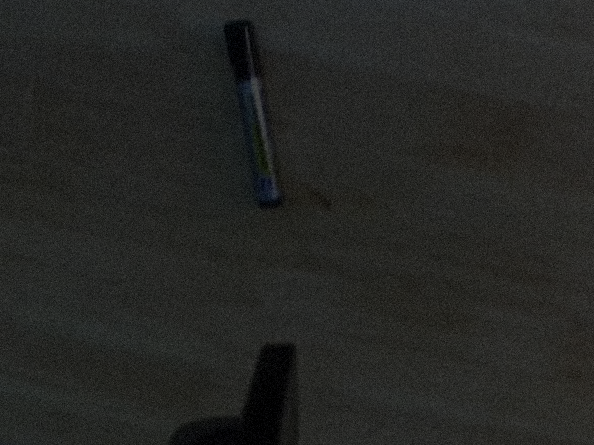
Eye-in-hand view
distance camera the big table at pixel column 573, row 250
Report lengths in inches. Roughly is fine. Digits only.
21
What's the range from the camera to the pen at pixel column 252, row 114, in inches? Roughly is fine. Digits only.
21
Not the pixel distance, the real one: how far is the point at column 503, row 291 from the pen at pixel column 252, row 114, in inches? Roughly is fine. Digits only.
9
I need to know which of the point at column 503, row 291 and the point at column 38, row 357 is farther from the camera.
point at column 38, row 357
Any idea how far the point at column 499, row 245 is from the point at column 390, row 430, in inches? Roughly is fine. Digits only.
7
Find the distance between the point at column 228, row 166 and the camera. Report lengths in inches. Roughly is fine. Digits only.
22
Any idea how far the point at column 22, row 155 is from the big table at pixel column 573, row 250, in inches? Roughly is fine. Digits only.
16
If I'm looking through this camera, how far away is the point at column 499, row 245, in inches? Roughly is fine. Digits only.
21
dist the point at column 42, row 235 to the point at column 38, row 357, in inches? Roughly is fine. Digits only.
4
